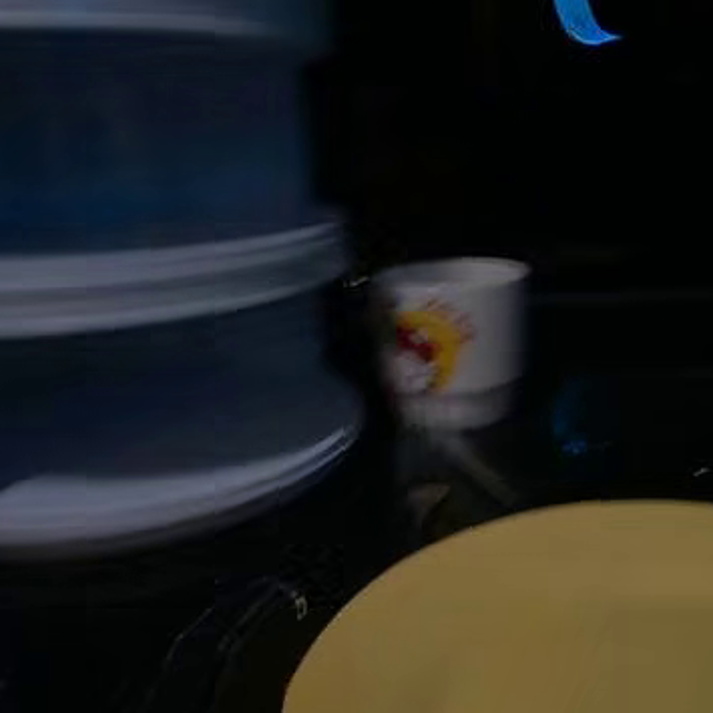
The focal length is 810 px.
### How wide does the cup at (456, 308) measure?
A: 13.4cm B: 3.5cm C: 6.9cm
C

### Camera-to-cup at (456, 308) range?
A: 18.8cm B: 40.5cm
B

